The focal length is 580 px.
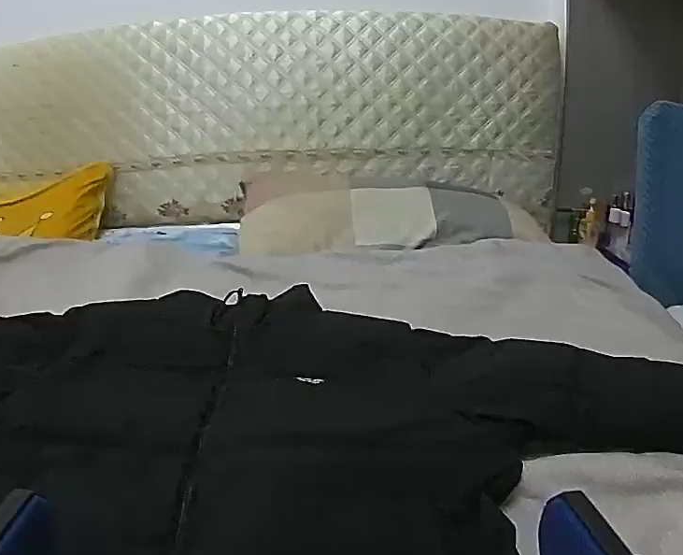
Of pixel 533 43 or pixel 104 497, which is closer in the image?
pixel 104 497

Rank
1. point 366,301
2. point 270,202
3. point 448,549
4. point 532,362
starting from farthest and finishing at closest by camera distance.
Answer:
point 270,202, point 366,301, point 532,362, point 448,549

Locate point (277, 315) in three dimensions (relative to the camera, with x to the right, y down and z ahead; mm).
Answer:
(-83, 49, 744)

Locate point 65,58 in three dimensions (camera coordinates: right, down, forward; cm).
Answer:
(-68.5, -57.5, 126.6)

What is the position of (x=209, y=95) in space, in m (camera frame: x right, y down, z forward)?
(-0.313, -0.448, 1.326)

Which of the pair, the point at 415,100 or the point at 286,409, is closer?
the point at 286,409

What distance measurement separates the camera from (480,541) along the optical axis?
38.1 cm

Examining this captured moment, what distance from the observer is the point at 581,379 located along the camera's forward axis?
1.891 ft

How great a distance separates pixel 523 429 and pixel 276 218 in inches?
29.97

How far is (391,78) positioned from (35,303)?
0.94 m

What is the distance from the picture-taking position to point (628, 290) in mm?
956

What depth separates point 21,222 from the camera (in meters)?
1.17

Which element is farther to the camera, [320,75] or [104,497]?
[320,75]

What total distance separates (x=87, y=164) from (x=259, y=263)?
651 millimetres

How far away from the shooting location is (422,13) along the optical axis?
128.4 centimetres

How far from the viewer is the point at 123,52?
1.28 meters

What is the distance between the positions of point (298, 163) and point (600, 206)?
0.81 metres

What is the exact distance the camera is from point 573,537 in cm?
9.5

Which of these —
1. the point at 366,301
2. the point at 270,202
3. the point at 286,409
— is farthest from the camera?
the point at 270,202

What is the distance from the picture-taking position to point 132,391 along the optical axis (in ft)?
1.87

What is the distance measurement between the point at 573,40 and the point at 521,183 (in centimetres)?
41.4

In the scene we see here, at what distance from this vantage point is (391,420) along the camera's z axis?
523 millimetres

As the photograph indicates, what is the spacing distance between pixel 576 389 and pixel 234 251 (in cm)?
76.7
